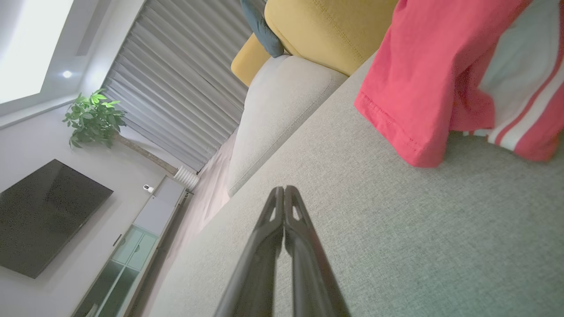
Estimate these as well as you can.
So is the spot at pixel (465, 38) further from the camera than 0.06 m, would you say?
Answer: Yes.
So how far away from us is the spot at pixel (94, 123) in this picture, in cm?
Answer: About 283.9 cm.
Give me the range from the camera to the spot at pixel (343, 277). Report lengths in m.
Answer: About 0.183 m.
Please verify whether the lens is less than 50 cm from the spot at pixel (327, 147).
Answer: Yes.
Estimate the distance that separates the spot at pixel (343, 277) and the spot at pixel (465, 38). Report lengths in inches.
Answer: About 7.2 in.
